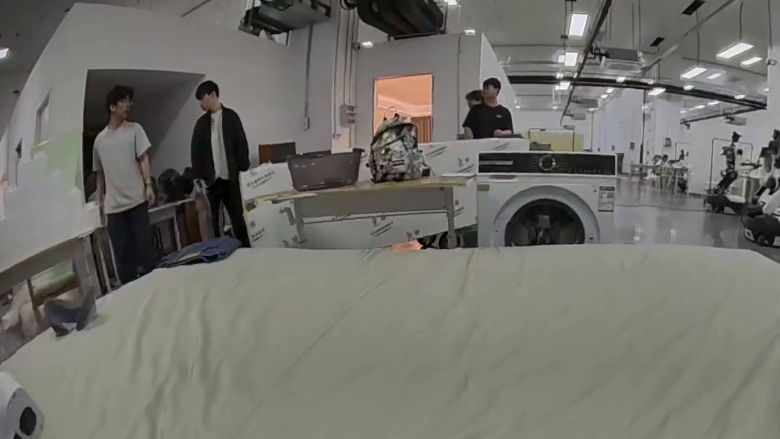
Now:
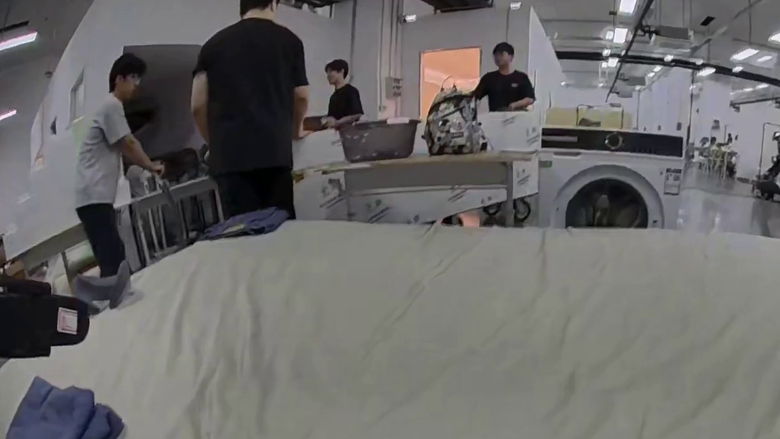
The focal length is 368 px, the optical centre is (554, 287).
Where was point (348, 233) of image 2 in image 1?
[294, 259]
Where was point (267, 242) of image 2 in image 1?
[219, 269]
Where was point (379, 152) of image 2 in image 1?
[326, 180]
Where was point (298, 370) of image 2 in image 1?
[239, 377]
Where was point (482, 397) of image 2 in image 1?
[389, 394]
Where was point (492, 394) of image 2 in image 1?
[398, 392]
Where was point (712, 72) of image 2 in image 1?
[663, 91]
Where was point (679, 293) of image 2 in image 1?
[589, 301]
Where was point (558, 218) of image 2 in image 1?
[497, 238]
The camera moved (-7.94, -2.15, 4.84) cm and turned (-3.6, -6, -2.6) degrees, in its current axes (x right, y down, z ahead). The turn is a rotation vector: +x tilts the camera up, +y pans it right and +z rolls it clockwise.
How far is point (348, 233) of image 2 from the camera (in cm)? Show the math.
In image 1: (294, 259)
Lens distortion: too large to triangulate
Estimated depth ≈ 89.0 cm
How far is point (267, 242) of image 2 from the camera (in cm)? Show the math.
In image 1: (219, 269)
Lens distortion: too large to triangulate
Estimated depth ≈ 79.2 cm
